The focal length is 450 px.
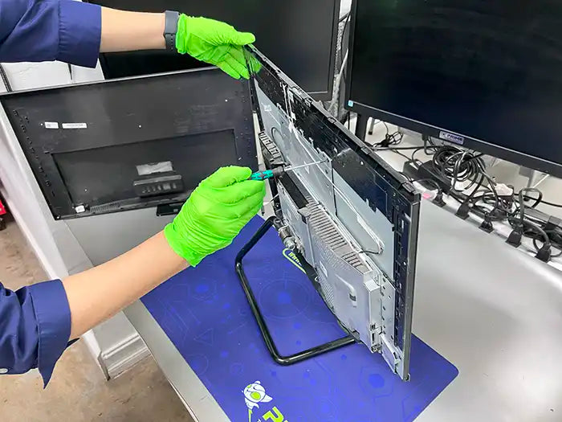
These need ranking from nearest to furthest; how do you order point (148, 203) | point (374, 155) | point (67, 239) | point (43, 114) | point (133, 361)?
1. point (374, 155)
2. point (43, 114)
3. point (148, 203)
4. point (67, 239)
5. point (133, 361)

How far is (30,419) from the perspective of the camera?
1487 mm

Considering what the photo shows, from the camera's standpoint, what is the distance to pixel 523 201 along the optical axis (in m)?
1.02

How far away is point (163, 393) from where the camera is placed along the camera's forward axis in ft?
5.07

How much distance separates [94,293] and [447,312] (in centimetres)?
66

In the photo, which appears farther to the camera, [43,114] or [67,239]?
[67,239]

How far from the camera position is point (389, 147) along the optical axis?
128 centimetres

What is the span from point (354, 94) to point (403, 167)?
0.90 feet

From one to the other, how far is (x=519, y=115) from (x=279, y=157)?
44 cm

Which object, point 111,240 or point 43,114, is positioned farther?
point 111,240

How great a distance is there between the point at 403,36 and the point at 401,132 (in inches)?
18.6

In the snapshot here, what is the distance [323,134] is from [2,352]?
529 mm

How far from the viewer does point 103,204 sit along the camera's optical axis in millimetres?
988

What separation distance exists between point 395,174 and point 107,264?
0.49m

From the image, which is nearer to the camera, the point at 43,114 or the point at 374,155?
the point at 374,155

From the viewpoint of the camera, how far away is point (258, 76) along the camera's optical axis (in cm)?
75

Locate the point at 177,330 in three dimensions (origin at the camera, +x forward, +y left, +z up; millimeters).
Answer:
(907, 210, -242)

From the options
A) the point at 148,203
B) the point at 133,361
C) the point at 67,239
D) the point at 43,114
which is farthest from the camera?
the point at 133,361

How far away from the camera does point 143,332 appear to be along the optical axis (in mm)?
920

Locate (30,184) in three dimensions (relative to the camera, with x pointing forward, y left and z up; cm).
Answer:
(106, 59, 6)

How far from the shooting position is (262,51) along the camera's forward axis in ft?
3.16

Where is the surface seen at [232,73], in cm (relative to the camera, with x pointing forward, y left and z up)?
(87, 9, 27)

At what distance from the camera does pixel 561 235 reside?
3.12 ft
